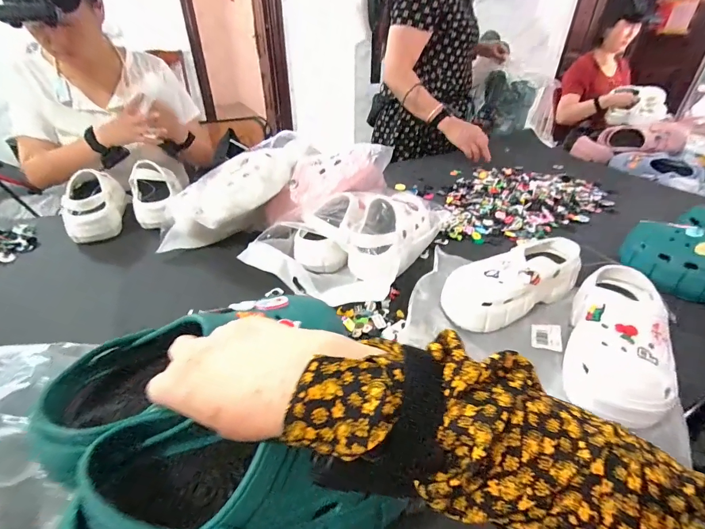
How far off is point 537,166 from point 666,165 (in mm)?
445

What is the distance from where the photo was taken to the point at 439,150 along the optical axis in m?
1.268

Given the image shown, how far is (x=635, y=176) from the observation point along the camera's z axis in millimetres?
1306

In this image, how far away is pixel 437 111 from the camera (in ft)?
3.408

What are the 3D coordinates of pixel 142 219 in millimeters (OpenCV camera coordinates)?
(-482, -102, 793)

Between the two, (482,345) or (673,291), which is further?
(673,291)

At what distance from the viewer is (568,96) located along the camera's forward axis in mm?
2178

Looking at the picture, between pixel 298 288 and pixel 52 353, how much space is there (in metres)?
0.329

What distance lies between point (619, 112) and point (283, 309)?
7.733 ft

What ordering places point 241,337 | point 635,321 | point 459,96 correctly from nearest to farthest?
1. point 241,337
2. point 635,321
3. point 459,96

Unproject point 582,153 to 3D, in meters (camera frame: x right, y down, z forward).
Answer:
(0.908, -0.440, 1.368)

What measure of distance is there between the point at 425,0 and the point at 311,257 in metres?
0.844

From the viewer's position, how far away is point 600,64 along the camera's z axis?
215.1cm

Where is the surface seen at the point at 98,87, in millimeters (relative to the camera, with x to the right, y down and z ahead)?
(-675, -471, 918)

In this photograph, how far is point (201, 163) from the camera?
1.252 meters

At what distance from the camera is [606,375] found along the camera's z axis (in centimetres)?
42.2

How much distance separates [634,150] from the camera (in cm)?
126.6

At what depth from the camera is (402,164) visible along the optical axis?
4.304 ft

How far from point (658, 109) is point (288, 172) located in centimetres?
232.5

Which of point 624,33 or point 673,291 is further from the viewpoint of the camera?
point 624,33

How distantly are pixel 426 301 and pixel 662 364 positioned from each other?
30.4cm

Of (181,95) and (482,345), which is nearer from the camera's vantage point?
(482,345)

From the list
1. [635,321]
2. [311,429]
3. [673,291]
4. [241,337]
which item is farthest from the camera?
[673,291]
